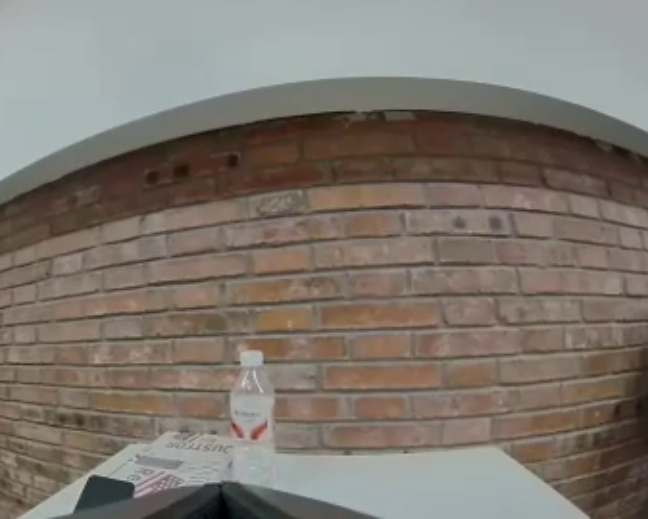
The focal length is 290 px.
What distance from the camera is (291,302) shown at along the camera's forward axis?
1.874ft

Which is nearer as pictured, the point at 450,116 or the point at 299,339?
the point at 299,339

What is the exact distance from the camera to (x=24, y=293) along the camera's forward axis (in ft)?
1.753

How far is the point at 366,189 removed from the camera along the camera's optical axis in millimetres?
630

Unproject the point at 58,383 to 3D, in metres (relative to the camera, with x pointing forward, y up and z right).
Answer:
(0.486, -0.289, -0.665)

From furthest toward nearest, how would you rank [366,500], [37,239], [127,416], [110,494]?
1. [37,239]
2. [127,416]
3. [366,500]
4. [110,494]

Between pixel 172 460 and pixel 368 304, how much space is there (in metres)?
0.464

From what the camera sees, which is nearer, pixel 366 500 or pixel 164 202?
pixel 366 500

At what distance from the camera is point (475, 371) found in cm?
56.7

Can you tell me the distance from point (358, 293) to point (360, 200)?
0.185 metres

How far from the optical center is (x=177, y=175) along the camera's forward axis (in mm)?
620

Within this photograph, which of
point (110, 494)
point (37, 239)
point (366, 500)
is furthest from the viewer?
point (37, 239)

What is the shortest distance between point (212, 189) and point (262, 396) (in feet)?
1.503

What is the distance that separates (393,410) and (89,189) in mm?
886

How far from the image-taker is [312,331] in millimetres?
560

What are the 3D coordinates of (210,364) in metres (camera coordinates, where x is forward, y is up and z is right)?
(0.531, -0.209, -0.224)

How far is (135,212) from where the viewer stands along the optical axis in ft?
1.958

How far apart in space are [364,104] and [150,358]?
0.692m

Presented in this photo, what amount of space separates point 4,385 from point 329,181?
3.526 feet

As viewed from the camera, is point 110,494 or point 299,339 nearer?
point 110,494

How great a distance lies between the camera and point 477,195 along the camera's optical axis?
646 millimetres

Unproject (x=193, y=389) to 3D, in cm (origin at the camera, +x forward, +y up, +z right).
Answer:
(51.6, -26.5, -26.2)

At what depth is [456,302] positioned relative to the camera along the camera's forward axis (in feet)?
1.944
